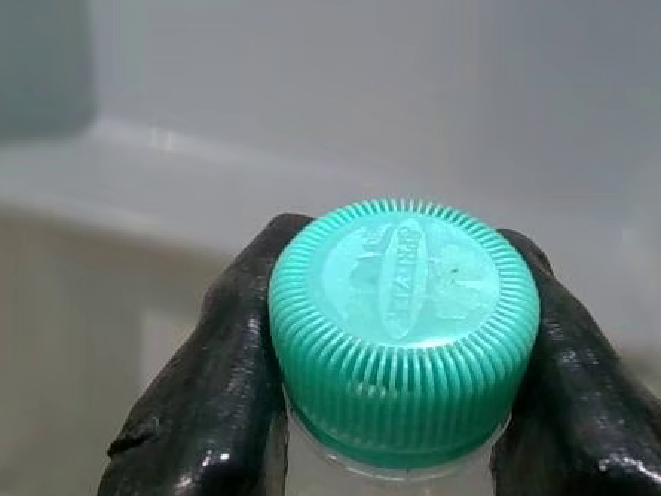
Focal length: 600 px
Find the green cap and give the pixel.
(406, 327)
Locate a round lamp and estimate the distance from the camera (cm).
round lamp not found
